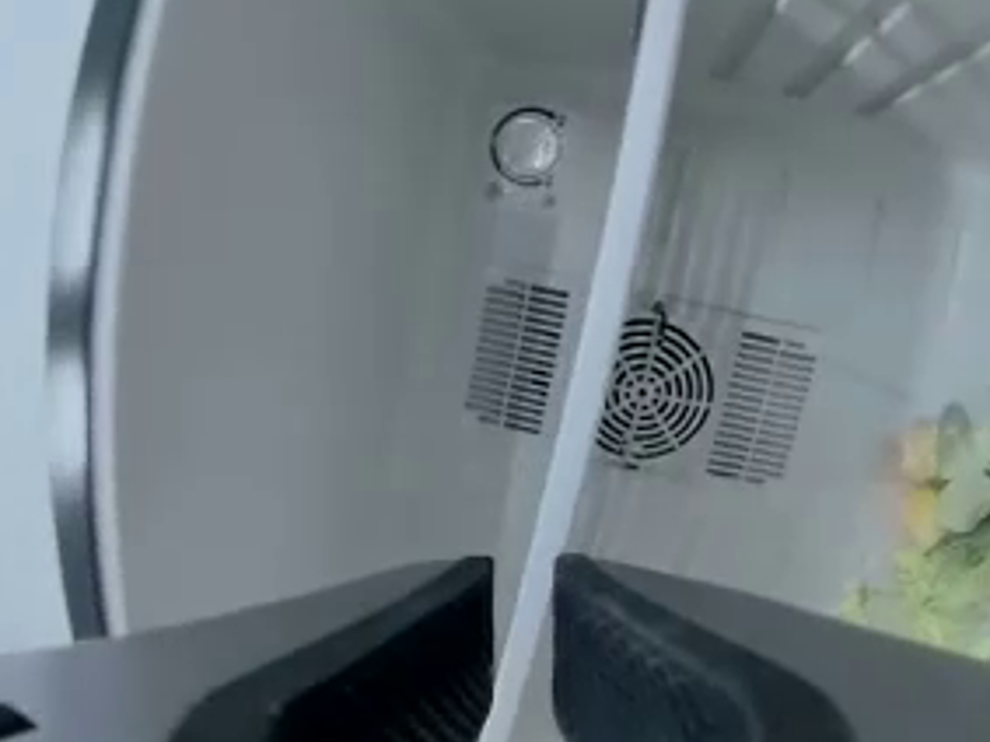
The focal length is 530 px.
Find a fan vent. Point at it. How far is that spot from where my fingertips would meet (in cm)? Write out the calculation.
Where the fingertips would meet: pixel (487, 558), depth: about 10.7 cm
Fan vent: pixel (648, 383), depth: about 29.7 cm
Ahead = object depth - fingertip depth = 29.7 - 10.7 = 19.0 cm
Right of the fingertips: about 8.1 cm
Down from the fingertips: about -1.1 cm
Distance = sqrt(ahead^2 + right^2 + down^2) = sqrt(19.0^2 + 8.1^2 + (-1.1)^2) = 20.7 cm
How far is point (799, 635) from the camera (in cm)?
6.6
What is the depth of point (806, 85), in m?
0.228
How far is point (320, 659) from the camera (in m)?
0.061
